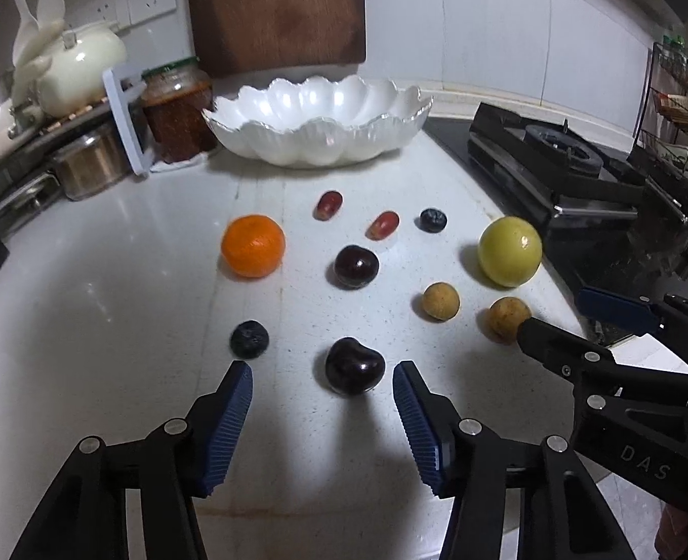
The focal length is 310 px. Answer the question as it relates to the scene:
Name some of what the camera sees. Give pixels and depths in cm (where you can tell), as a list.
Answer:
- white counter [73,348]: 16.5 cm
- blueberry [250,339]: 16.4 cm
- white scalloped bowl [321,118]
- tangerine [253,253]: 19.3 cm

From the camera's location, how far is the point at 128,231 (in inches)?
10.44

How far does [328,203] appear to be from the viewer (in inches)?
10.06

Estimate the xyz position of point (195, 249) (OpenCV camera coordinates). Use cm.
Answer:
(-12.4, -2.6, 23.8)

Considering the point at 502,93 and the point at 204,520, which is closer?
the point at 204,520

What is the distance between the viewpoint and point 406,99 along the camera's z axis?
38.3 cm

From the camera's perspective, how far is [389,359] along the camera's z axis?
16.9 cm

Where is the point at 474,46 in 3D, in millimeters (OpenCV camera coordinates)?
(251, -431, 421)

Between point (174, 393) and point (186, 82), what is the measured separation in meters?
0.368

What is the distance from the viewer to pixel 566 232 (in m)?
0.246

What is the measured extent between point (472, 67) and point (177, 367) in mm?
641

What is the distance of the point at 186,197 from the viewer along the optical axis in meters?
0.303

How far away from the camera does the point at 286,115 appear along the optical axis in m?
0.427

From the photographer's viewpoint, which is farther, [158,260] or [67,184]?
[67,184]

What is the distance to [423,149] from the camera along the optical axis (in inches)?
14.64

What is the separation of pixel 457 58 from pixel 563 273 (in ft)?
1.529

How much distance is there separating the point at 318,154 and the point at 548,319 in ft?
0.800

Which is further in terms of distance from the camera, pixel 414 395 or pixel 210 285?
pixel 210 285
